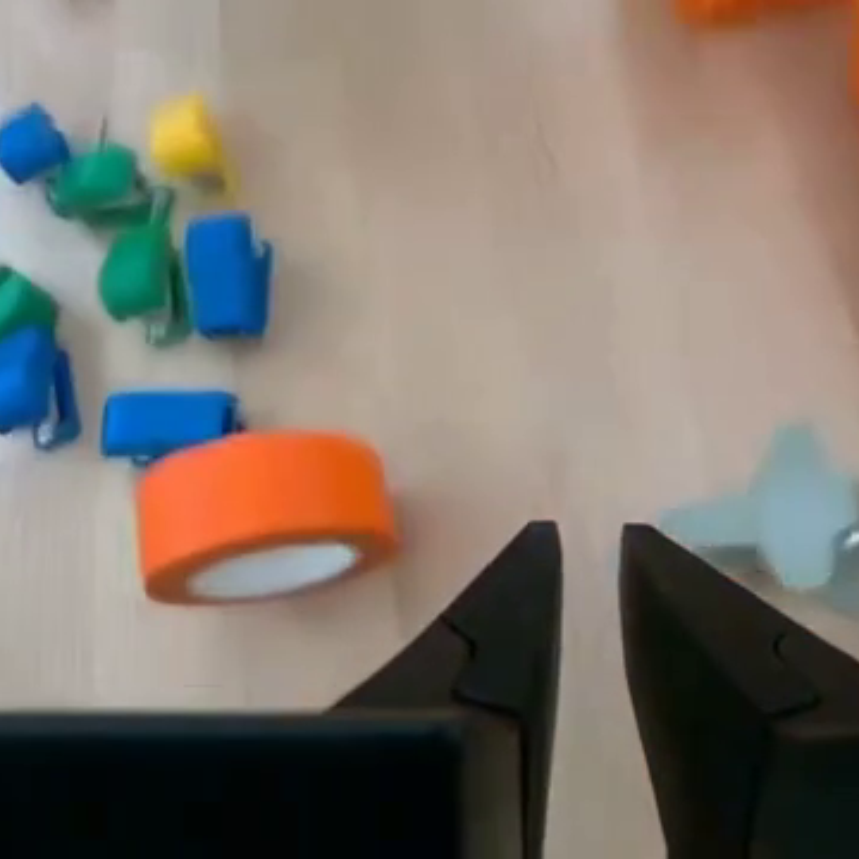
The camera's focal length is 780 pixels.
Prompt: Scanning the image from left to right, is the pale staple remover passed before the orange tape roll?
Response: no

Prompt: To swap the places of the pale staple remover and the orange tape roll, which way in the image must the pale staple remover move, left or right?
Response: left

